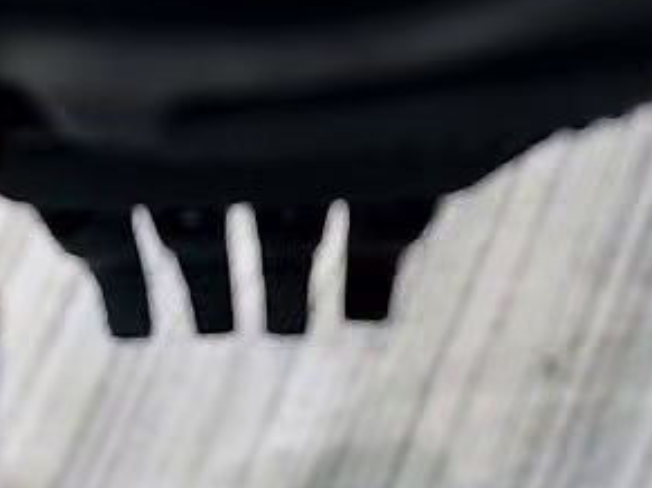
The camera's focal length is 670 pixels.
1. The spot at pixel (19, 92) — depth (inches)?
2.1
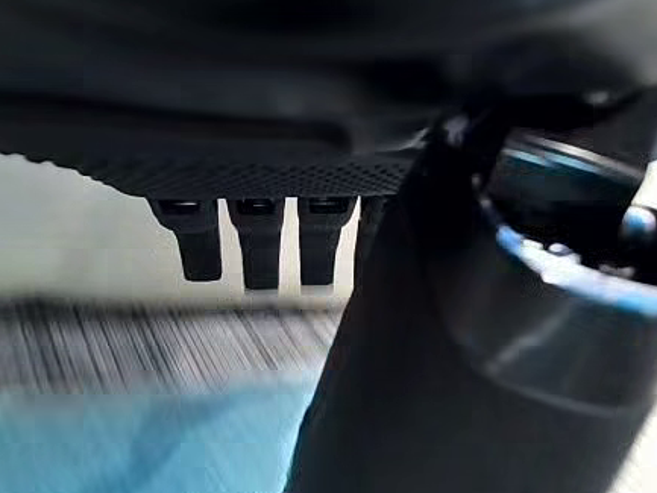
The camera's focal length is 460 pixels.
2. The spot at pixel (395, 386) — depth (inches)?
2.6
